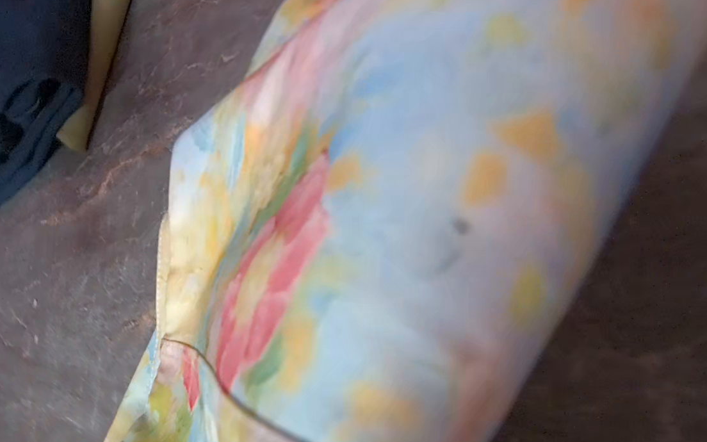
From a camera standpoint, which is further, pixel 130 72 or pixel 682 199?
pixel 130 72

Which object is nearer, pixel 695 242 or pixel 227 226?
pixel 695 242

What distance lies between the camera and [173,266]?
0.189 metres

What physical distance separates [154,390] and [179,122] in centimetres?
14.5

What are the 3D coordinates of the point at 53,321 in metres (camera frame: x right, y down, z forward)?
(-0.219, 0.067, 0.271)

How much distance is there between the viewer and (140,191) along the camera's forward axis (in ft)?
0.823

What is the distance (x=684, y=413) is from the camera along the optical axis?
0.379 feet

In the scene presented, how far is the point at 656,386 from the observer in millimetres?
119

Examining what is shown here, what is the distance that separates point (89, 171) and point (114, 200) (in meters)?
0.049

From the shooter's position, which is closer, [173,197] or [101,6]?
[173,197]

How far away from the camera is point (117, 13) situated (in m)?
0.305

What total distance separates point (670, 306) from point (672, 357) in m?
0.011

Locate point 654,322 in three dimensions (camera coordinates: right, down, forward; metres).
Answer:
(0.071, 0.024, 0.123)

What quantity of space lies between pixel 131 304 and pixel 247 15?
0.165 m

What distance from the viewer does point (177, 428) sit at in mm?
150

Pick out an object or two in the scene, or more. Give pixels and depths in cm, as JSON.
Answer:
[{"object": "olive skirt", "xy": [112, 7], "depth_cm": 30.3}, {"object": "folded denim skirt", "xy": [13, 53], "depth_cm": 26.9}]

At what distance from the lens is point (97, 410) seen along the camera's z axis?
22.1 centimetres

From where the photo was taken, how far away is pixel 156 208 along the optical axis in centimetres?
23.7
